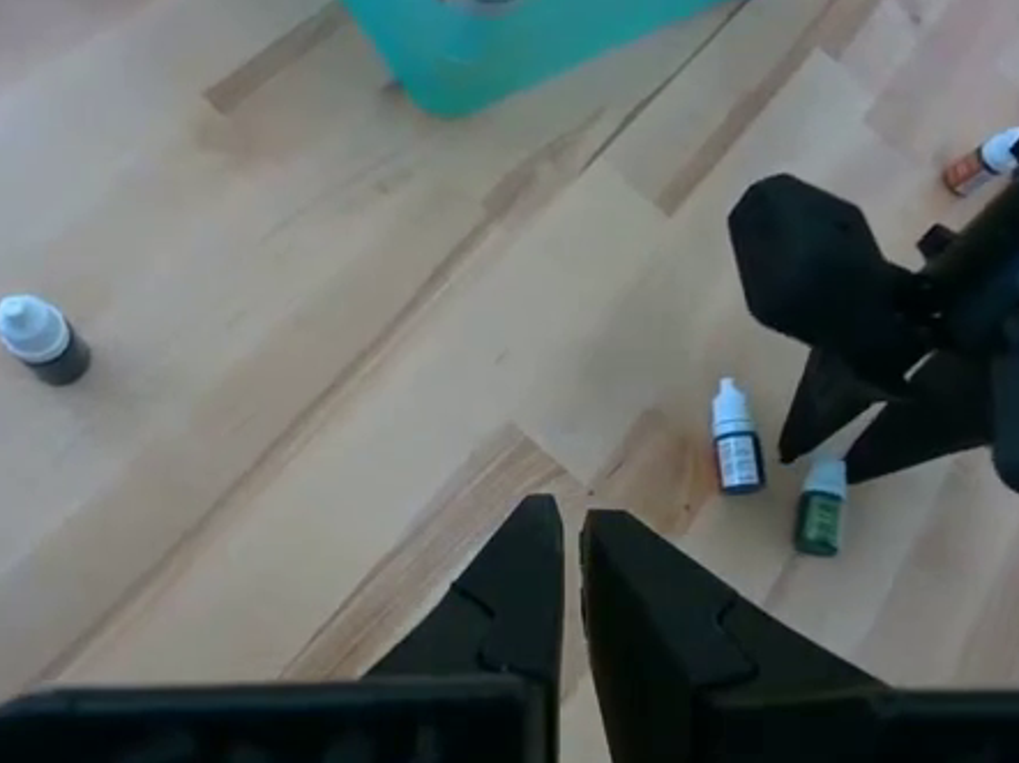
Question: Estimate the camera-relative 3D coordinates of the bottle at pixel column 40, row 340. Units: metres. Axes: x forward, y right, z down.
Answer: (0.223, -0.142, -0.019)

